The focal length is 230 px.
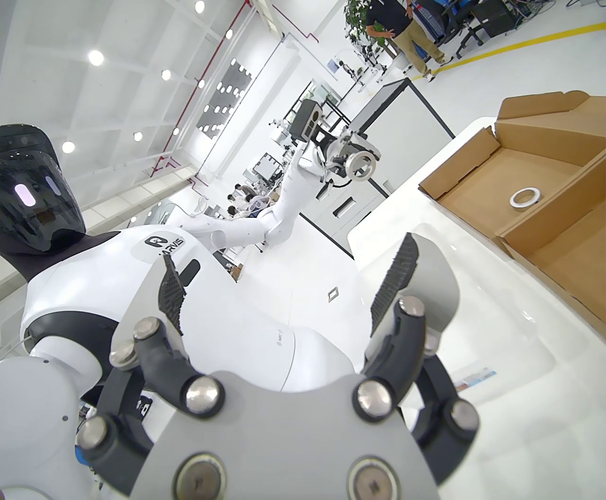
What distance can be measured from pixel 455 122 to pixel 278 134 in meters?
4.159

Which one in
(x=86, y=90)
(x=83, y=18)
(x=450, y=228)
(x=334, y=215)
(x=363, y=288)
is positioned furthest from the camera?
(x=86, y=90)

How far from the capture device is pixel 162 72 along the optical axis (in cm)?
421.3

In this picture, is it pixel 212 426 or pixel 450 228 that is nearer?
pixel 212 426

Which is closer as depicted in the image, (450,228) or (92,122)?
(450,228)

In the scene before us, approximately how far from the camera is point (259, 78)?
206.69 inches

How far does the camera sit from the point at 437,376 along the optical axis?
0.072 m

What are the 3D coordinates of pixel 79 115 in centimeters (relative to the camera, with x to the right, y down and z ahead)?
(-334.2, -209.5, 349.1)

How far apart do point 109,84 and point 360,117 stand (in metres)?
4.577

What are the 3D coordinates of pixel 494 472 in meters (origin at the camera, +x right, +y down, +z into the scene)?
(0.243, 0.265, 0.226)

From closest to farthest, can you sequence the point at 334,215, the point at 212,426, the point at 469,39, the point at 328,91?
the point at 212,426
the point at 334,215
the point at 469,39
the point at 328,91

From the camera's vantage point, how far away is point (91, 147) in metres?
4.033

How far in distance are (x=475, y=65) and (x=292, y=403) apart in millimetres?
3885

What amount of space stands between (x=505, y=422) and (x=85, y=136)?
18.298 feet

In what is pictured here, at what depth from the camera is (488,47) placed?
237.6cm

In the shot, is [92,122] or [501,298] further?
[92,122]

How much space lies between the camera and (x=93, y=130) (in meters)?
3.816

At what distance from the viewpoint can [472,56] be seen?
8.528 ft

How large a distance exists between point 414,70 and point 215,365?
5.701m

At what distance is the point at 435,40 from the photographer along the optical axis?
3.590m

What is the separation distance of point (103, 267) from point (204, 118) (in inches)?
251.18

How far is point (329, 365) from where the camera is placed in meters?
0.480

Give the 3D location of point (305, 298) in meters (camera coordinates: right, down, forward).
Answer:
(0.177, 0.601, 2.529)
